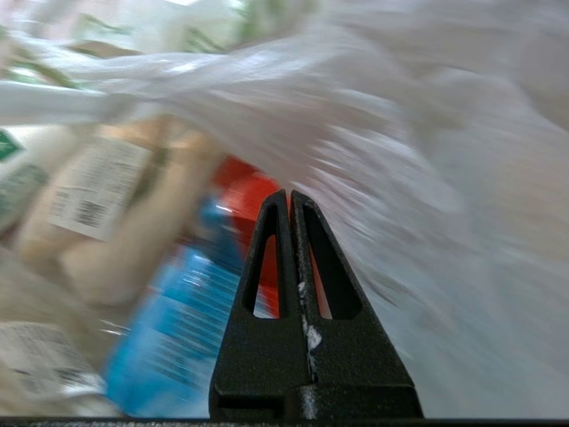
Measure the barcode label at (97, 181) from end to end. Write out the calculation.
Real size ≈ 6.1 cm
Edges: (75, 231), (116, 139)
Size in pixels = √((116 - 75)² + (231 - 139)²) = 101 px
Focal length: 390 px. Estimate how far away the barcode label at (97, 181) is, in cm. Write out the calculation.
Depth = focal length · real size / size in pixels = 390 · 6.1 / 101 = 23.6 cm
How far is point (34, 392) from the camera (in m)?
0.164
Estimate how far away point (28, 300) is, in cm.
21.3
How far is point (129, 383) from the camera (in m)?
0.147
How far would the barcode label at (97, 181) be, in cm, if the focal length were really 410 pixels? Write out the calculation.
Depth = focal length · real size / size in pixels = 410 · 6.1 / 101 = 24.8 cm
